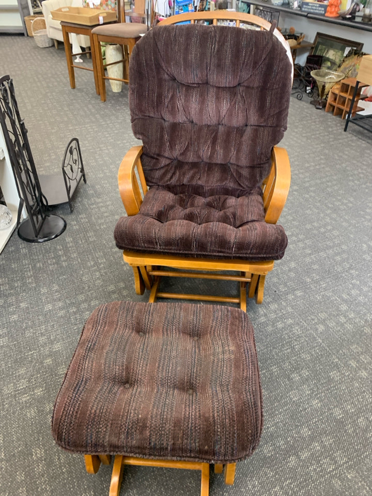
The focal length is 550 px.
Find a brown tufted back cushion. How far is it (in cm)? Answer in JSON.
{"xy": [208, 106], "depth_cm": 210.1}
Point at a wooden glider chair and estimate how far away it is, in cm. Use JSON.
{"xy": [207, 154], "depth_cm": 213.2}
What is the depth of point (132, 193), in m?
1.936
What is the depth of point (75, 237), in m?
2.359
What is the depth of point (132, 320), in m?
1.701
